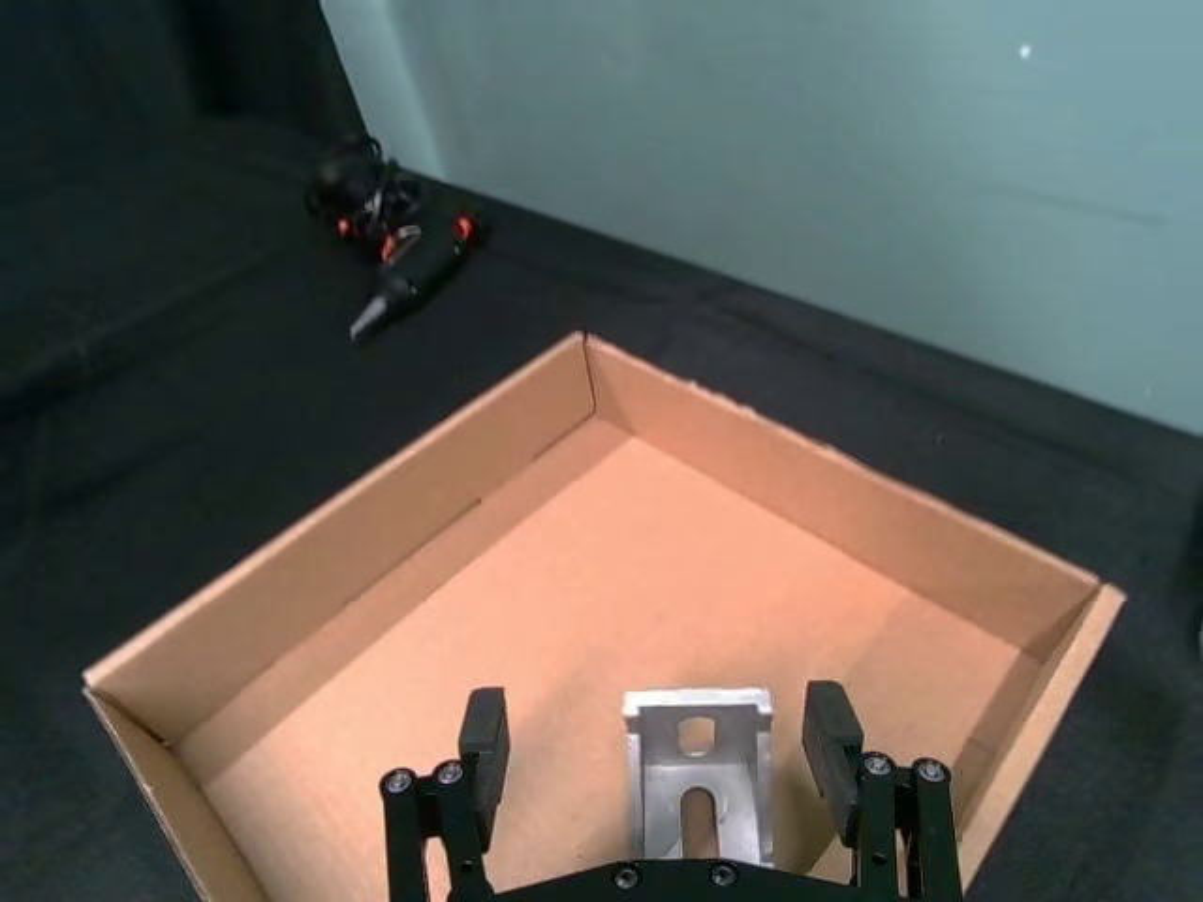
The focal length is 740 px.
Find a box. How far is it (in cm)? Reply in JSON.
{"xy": [604, 530], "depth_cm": 27.4}
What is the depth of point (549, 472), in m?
0.298
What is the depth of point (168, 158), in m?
0.612
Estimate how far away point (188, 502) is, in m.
0.309
